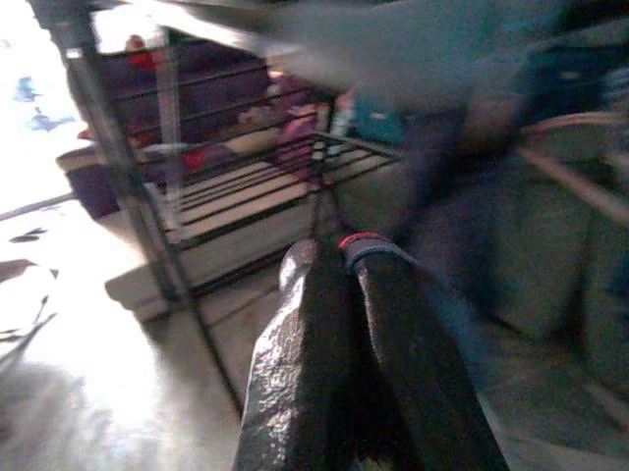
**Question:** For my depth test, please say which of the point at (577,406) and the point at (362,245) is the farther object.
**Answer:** point at (577,406)

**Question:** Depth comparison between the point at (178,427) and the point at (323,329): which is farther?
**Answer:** point at (178,427)

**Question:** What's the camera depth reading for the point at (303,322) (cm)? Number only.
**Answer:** 6.4

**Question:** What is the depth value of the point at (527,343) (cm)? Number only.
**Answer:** 93.5

